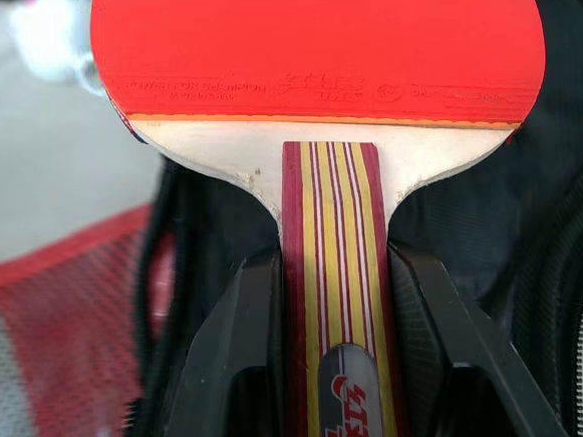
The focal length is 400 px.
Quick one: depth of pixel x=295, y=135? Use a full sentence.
The estimated depth of pixel x=295, y=135 from the camera is 10.8 cm.

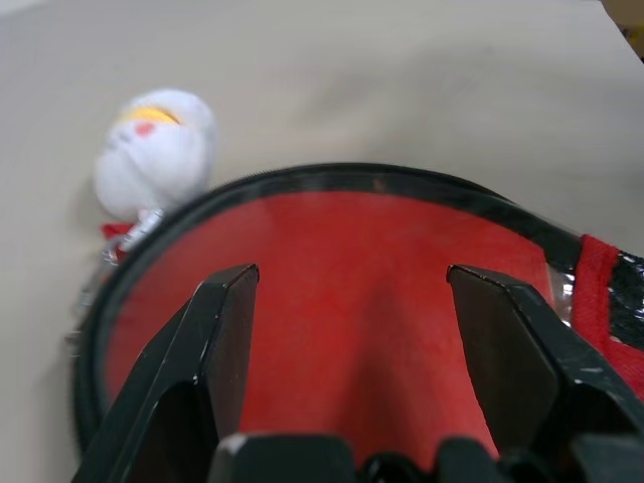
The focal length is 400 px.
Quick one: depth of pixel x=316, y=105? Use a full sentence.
The estimated depth of pixel x=316, y=105 from the camera is 25.2 cm.

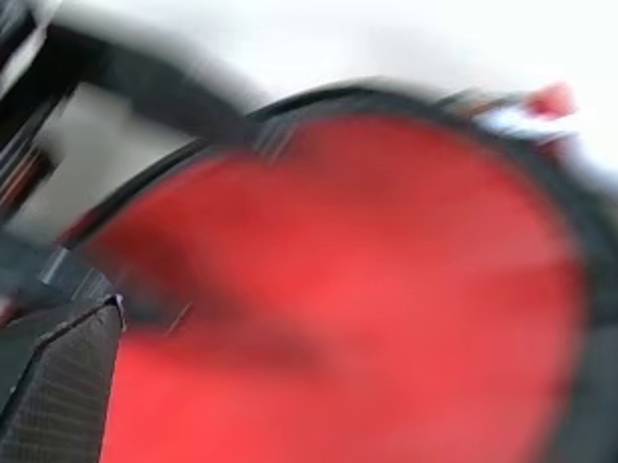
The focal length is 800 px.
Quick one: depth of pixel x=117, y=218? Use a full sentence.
The estimated depth of pixel x=117, y=218 from the camera is 25.0 cm.

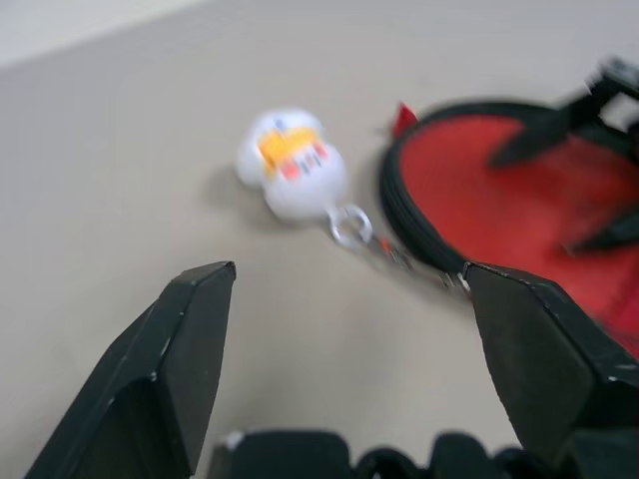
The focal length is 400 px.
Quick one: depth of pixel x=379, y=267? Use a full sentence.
The estimated depth of pixel x=379, y=267 from the camera is 20.8 cm.

